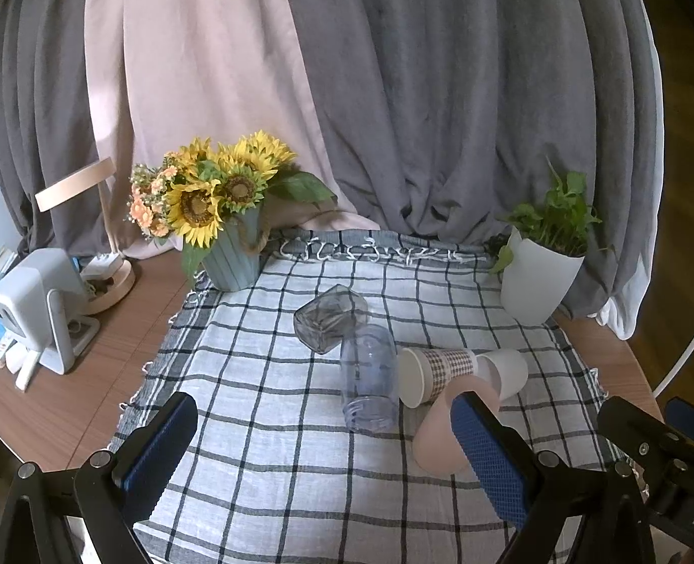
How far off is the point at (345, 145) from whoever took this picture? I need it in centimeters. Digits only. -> 50.1
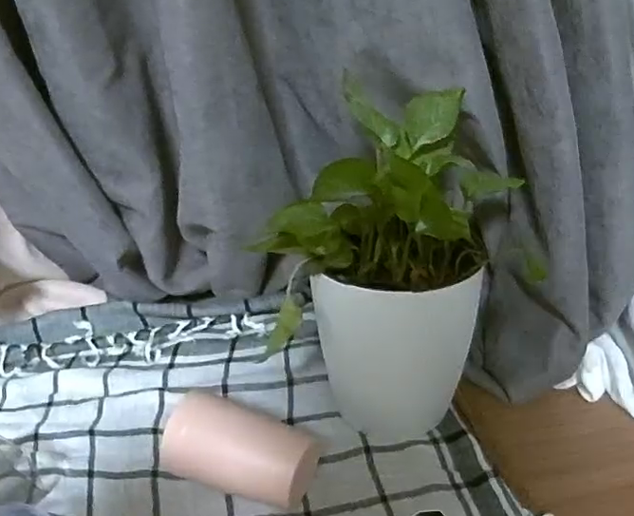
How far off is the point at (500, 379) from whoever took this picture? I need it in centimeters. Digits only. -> 55.7
